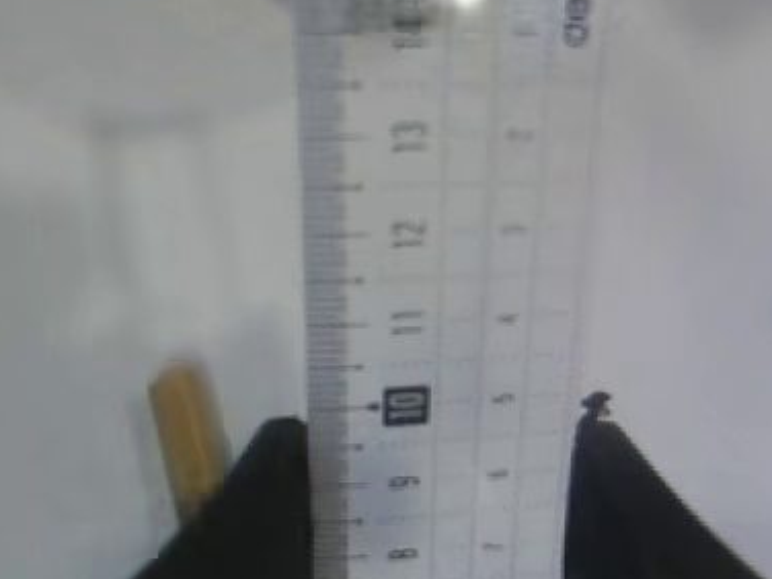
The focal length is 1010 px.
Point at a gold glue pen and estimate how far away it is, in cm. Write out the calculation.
Position in the image: (187, 432)
Opposite edges: (161, 447), (223, 432)
Size in the image = sqrt((223 - 161)^2 + (447 - 432)^2) = 64 px
Actual size ≈ 1.7 cm
Depth = focal length * actual size / size in the image = 1010 * 1.7 / 64 = 26.8 cm
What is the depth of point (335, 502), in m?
0.113
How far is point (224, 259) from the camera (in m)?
0.288
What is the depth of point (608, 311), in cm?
28.5
